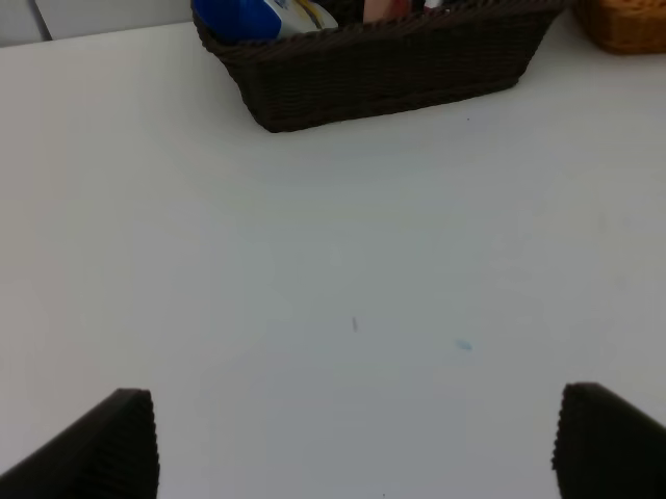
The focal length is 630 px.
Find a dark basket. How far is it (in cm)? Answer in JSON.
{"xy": [385, 62], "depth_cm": 48.6}
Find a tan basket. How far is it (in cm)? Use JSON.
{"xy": [630, 25], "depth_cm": 53.4}
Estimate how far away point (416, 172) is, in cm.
50.3
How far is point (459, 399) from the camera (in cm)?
39.4
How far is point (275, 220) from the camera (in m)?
0.477
